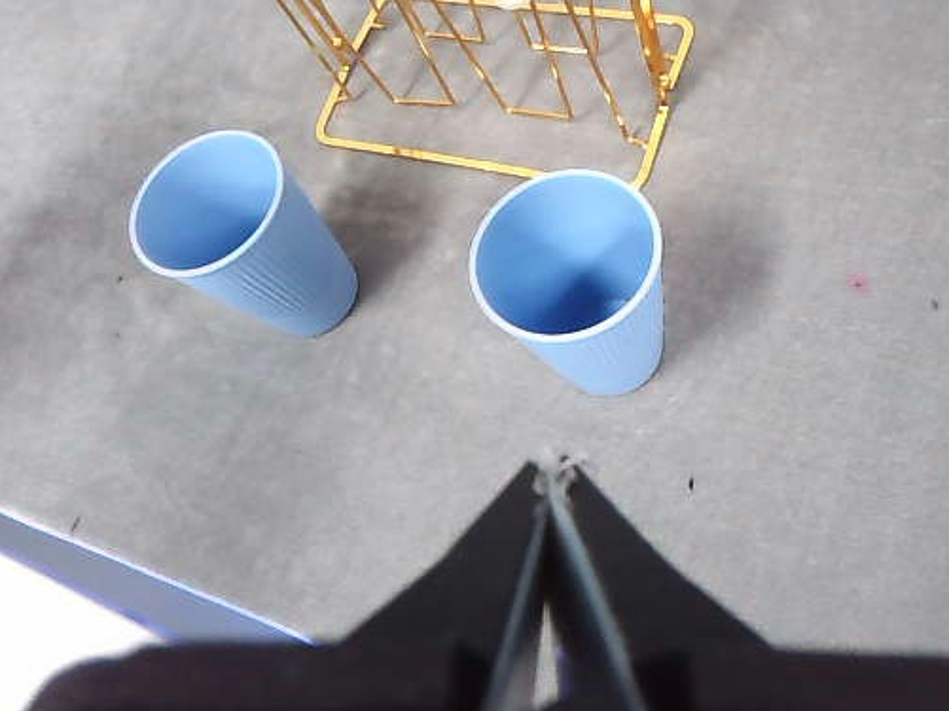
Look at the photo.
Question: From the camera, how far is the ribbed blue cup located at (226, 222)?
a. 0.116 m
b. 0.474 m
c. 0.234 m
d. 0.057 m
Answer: b. 0.474 m

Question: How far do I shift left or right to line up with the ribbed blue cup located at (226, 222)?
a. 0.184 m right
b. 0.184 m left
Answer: b. 0.184 m left

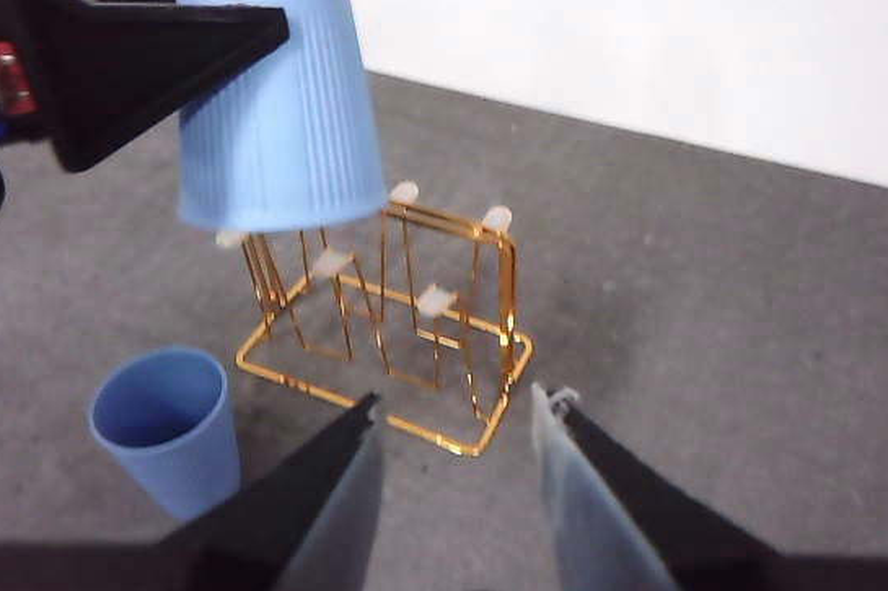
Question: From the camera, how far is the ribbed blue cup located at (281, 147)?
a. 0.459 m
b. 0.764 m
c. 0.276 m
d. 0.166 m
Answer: c. 0.276 m

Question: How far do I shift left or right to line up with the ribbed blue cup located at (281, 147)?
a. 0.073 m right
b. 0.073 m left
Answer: b. 0.073 m left

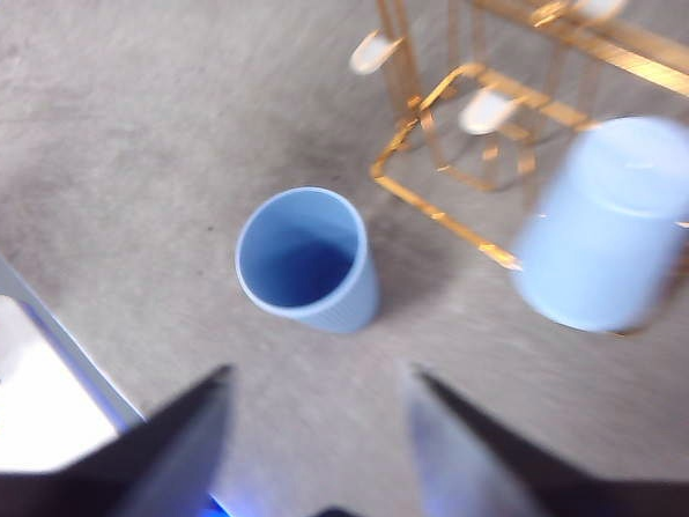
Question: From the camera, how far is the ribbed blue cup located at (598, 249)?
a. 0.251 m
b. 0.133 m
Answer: a. 0.251 m

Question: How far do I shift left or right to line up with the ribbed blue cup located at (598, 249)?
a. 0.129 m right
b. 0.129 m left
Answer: a. 0.129 m right

